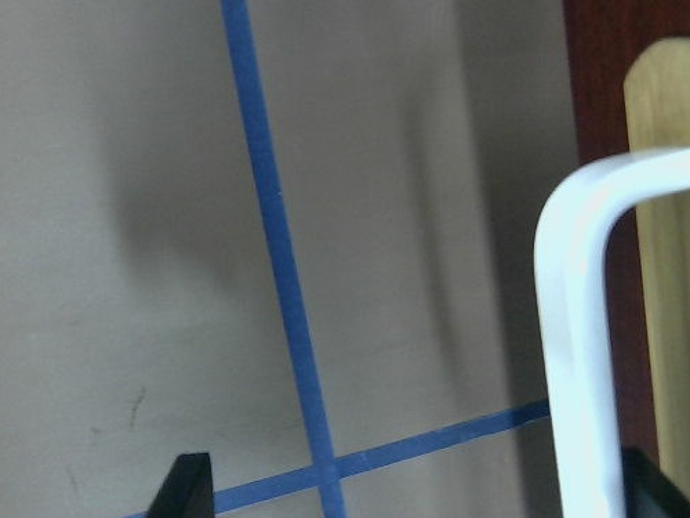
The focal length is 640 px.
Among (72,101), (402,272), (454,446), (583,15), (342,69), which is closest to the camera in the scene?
(583,15)

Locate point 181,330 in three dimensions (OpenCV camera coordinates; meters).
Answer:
(-0.066, 0.029, 0.262)

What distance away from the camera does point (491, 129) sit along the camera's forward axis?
0.921ft

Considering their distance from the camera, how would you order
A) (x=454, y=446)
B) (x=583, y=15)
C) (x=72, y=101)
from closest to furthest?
(x=583, y=15)
(x=72, y=101)
(x=454, y=446)

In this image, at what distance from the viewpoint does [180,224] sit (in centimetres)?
25.5

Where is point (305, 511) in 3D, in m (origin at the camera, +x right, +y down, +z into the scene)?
(-0.017, 0.112, 0.288)

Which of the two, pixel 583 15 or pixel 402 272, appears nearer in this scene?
pixel 583 15

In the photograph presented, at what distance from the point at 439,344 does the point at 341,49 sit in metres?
0.136

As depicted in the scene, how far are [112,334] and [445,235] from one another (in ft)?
0.475

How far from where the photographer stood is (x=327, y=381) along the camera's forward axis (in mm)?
281

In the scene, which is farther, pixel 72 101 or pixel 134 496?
pixel 134 496

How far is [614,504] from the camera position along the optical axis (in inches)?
5.35

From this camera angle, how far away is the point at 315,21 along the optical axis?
0.255 metres

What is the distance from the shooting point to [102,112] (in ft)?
0.793

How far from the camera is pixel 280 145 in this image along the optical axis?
0.259 metres

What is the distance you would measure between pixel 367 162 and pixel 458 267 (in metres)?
0.064

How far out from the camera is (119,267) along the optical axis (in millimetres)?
252

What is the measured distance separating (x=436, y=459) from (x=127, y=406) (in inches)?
5.50

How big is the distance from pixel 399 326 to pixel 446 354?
0.027m

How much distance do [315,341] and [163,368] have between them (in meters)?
0.063

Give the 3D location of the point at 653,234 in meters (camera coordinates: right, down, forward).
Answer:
(0.074, -0.006, 0.152)

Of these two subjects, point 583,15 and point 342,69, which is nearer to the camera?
point 583,15

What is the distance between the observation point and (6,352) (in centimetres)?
24.7
